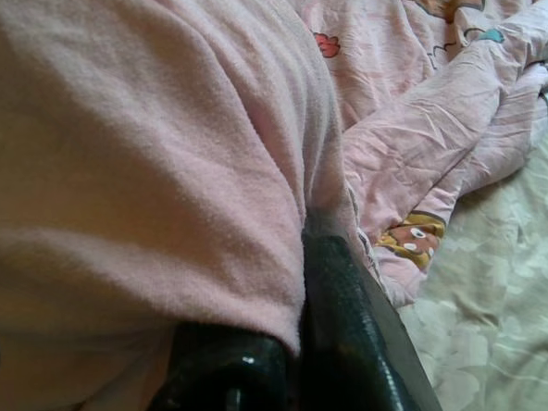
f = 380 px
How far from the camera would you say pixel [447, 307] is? 0.33 m
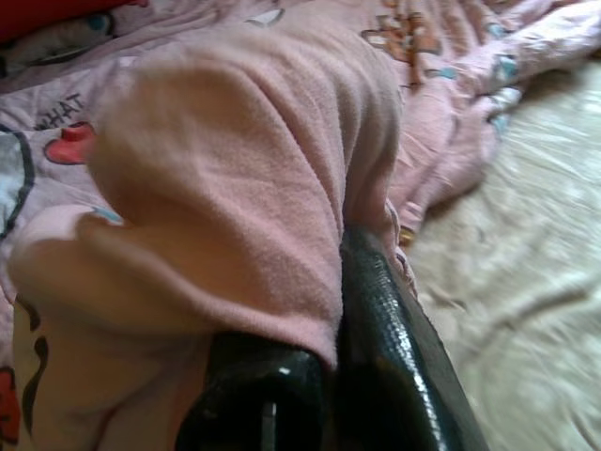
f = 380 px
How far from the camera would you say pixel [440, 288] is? 0.39 m
